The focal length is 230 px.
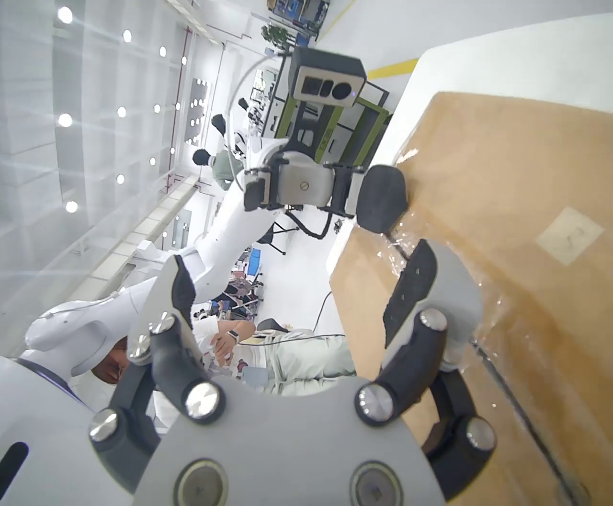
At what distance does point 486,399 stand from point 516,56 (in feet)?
1.360

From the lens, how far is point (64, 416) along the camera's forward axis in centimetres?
28.6

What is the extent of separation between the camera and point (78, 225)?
173.96 inches

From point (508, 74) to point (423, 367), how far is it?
418 mm

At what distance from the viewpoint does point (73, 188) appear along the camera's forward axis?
414.3 cm

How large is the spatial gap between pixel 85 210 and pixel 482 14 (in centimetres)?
639.6

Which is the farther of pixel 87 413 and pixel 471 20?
pixel 471 20

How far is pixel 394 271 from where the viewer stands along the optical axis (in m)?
0.190

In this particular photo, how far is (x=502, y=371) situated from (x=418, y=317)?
0.249 ft

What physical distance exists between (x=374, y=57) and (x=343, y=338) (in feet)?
7.947

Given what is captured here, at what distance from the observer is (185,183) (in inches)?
246.32

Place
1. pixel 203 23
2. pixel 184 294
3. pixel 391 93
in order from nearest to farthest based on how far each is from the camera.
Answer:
1. pixel 184 294
2. pixel 391 93
3. pixel 203 23

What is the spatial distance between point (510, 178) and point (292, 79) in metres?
0.184

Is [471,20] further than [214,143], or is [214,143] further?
[214,143]

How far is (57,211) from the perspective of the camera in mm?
3961

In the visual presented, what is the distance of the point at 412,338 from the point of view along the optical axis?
6.6 centimetres

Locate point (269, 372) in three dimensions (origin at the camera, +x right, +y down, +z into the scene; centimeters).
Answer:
(-12.1, 54.5, 92.7)

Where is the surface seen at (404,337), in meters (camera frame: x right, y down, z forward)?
(0.033, 0.030, 0.069)

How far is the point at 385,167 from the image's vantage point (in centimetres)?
19.6

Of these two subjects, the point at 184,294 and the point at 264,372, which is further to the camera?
the point at 264,372

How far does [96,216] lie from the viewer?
4.762 m

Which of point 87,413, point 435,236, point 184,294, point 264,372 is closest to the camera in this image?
point 184,294

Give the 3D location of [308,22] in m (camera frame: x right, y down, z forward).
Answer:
(0.208, -4.525, 4.459)
